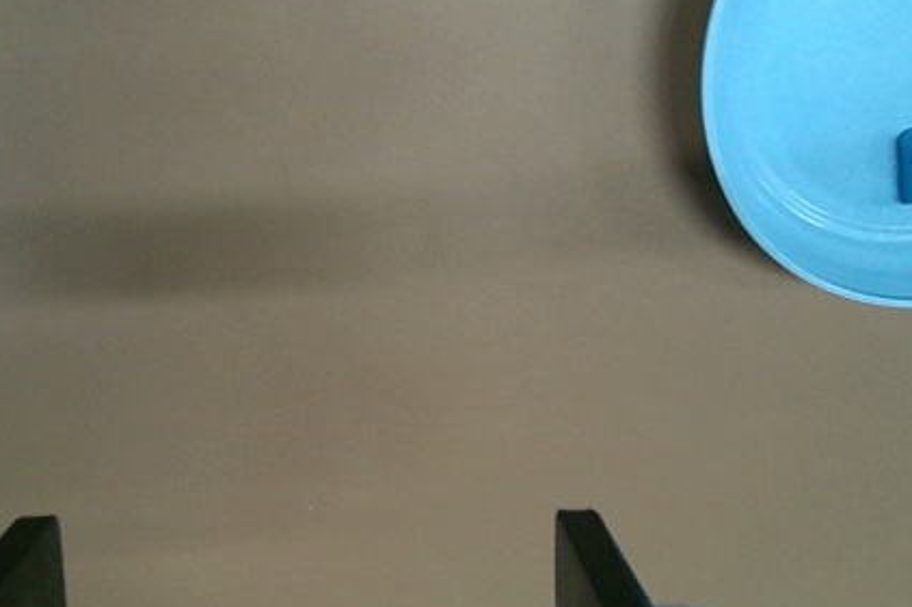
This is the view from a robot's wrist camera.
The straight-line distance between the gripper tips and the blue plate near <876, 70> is 25.0 centimetres.
